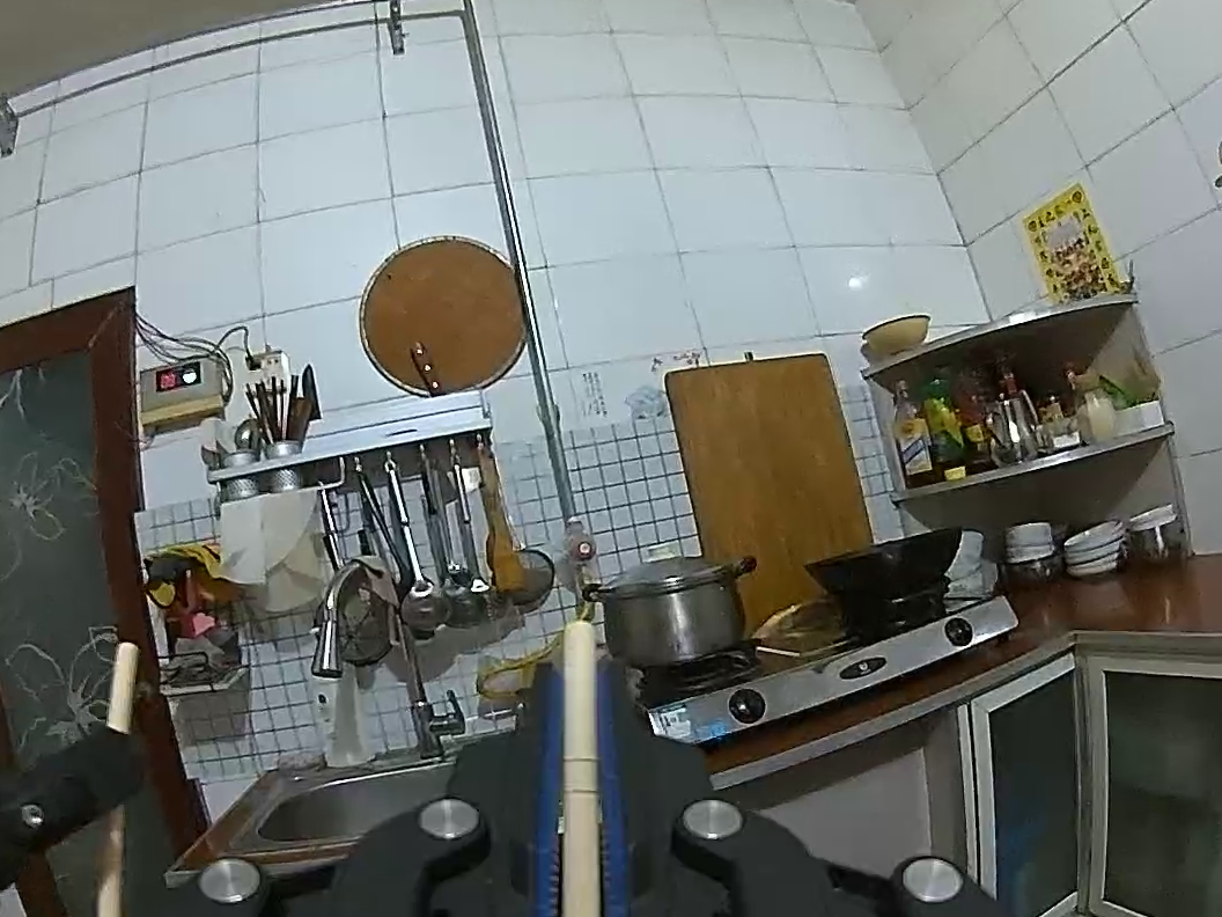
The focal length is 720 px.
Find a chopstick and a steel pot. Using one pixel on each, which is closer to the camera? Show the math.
Chopstick: at (107, 897), depth: about 13.3 cm
Steel pot: at (678, 610), depth: about 114.3 cm
Depths: 13.3 < 114.3
Closer to the camera: chopstick
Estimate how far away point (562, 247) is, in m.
1.59
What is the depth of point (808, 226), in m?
1.73
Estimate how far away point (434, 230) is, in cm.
154.9
